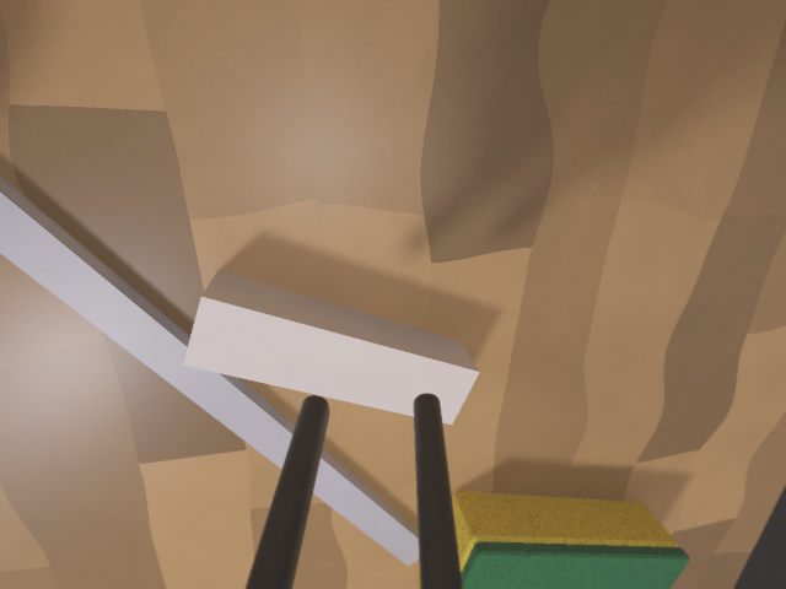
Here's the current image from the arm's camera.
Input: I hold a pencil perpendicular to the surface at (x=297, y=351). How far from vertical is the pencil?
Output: 0°
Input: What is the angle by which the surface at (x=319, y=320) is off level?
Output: 90°
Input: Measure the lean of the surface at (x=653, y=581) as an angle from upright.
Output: 90°
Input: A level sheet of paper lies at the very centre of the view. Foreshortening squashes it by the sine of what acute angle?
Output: 65°
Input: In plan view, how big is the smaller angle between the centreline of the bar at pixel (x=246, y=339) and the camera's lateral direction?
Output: 22°
